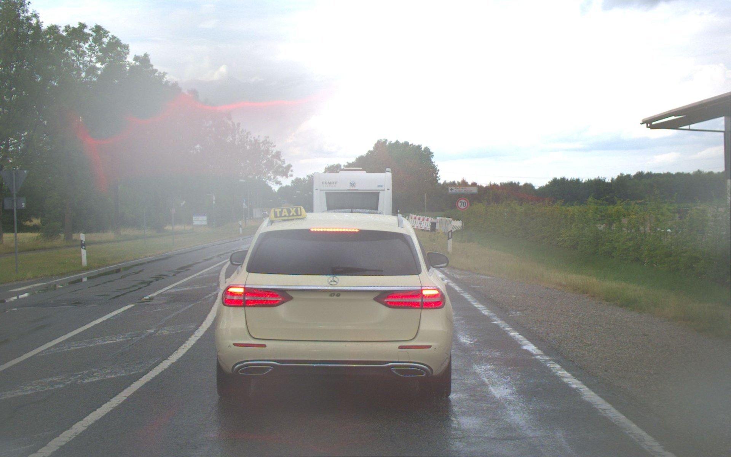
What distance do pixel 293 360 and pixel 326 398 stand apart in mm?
501

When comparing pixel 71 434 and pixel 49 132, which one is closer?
pixel 71 434

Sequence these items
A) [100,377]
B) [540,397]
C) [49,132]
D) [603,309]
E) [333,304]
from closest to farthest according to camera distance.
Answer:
[333,304], [540,397], [100,377], [603,309], [49,132]

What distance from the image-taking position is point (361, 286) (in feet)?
30.4

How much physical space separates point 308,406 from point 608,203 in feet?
110

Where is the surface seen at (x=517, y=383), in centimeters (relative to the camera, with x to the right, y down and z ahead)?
(135, 138, 1134)

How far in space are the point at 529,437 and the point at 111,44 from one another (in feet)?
241

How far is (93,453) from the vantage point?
26.8ft

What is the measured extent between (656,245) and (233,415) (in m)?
26.7

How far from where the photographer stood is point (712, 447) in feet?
28.3

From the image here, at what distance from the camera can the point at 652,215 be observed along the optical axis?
115ft

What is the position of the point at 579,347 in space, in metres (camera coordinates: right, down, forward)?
(2.47, 1.40, 14.89)

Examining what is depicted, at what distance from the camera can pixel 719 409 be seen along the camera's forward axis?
10678 millimetres

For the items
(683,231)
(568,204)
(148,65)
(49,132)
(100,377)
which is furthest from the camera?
(148,65)

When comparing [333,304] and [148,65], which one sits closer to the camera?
[333,304]

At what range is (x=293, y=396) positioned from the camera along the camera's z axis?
363 inches

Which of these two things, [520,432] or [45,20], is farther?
[45,20]

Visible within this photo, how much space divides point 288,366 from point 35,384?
3.14 metres

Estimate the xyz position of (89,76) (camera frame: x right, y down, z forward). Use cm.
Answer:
(-1383, -742, 6595)

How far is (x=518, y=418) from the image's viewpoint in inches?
362

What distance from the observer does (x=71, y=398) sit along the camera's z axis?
10209 mm

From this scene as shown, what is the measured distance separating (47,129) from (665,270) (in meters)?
39.8

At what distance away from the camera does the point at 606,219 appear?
41523 millimetres
